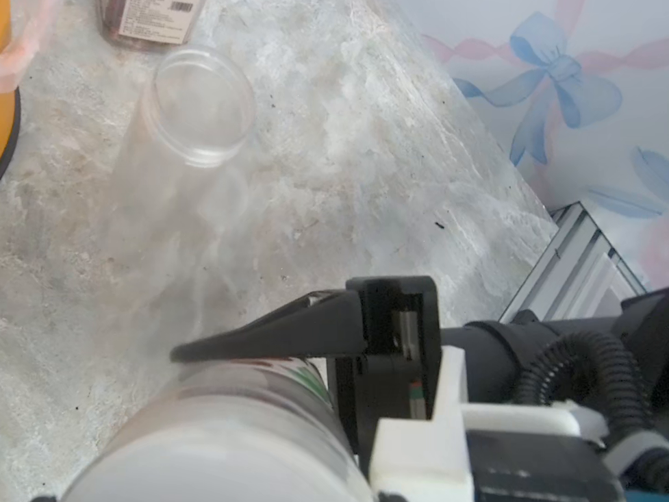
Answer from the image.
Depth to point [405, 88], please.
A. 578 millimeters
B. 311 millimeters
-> A
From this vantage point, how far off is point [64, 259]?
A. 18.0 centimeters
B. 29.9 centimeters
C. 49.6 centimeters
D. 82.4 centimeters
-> B
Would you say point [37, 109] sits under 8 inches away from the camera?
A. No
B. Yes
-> A
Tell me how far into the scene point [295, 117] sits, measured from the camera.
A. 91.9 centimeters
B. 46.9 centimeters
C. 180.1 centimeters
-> B
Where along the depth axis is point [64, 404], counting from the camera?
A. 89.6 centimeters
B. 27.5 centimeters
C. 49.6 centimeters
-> B
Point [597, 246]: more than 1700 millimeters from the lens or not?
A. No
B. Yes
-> A
